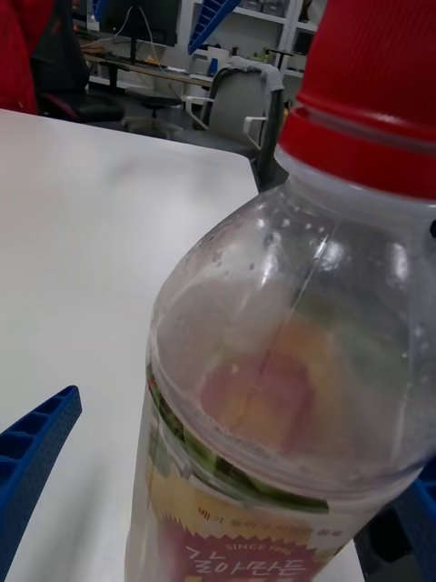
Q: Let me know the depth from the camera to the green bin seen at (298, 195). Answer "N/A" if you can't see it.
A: N/A
